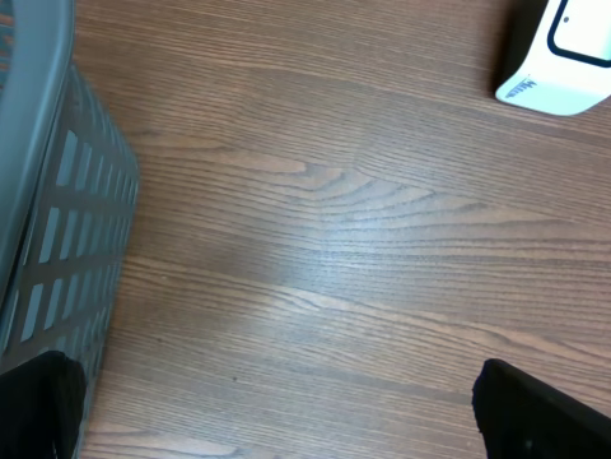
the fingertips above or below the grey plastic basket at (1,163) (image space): Below.
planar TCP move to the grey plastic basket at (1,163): 0.076 m to the left, 0.038 m up.
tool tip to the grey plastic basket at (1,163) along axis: 0.041 m.
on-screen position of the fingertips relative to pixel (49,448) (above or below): Above.
